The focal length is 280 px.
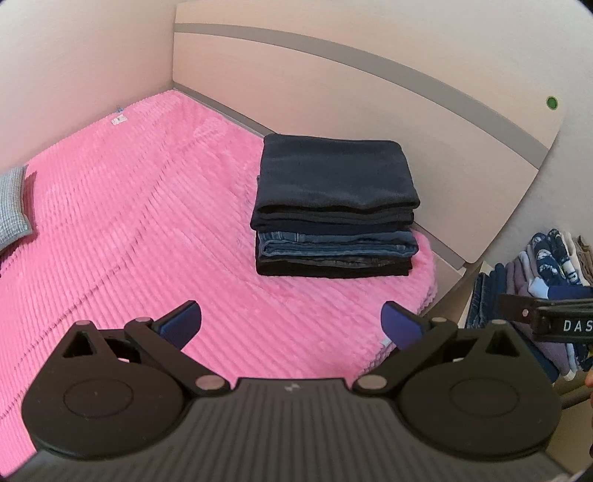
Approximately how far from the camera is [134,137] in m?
1.007

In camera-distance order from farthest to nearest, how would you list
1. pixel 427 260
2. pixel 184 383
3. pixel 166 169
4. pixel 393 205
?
pixel 166 169 → pixel 427 260 → pixel 393 205 → pixel 184 383

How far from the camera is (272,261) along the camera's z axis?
576mm

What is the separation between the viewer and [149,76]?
1176 millimetres

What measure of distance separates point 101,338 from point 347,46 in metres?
0.805

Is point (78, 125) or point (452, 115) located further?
point (78, 125)

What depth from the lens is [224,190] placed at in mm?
804

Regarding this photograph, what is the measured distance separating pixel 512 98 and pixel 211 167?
0.881 meters

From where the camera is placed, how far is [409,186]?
500mm

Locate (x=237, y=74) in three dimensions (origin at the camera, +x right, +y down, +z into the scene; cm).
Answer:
(-23.0, -66.8, 96.3)

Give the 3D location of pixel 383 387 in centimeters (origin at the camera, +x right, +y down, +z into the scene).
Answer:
(2.2, 3.7, 6.0)

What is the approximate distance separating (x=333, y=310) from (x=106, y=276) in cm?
57.1

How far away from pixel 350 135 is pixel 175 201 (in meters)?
0.553

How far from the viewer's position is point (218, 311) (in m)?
0.567

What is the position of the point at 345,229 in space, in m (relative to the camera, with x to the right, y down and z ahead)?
(0.098, -0.018, 0.520)

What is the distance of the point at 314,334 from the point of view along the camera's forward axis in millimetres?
548

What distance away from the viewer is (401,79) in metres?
0.563

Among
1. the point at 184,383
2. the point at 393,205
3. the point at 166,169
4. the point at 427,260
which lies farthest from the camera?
the point at 166,169

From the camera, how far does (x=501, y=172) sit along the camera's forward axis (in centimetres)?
48.4

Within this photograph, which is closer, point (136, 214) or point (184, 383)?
point (184, 383)

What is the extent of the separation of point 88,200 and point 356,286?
894mm

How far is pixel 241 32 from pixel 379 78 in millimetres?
600

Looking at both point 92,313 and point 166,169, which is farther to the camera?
point 166,169
